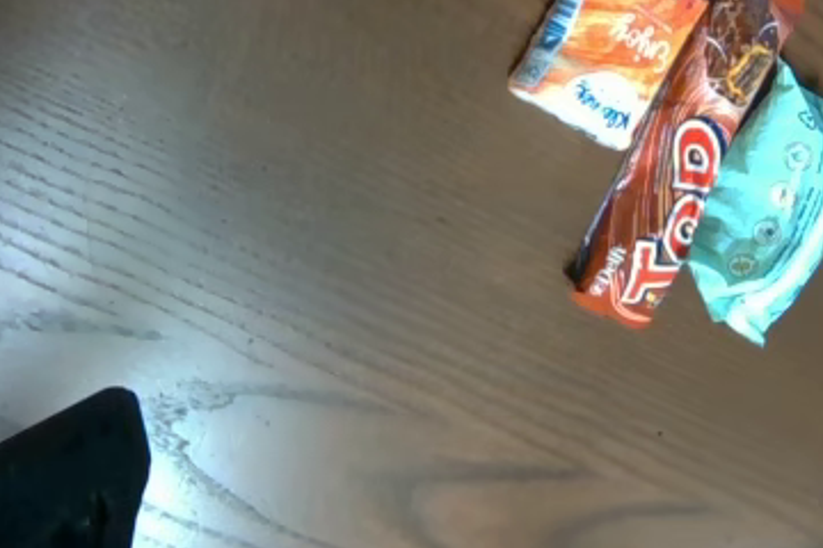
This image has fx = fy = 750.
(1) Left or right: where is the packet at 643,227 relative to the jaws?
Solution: right
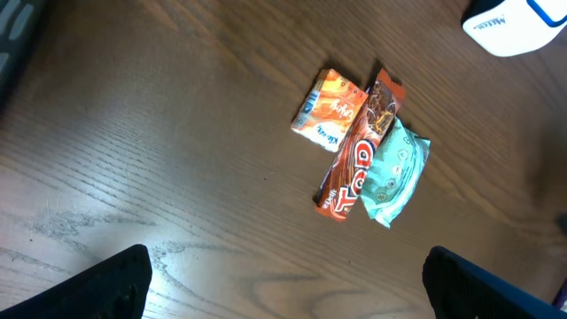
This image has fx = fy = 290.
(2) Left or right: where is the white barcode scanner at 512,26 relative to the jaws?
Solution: right
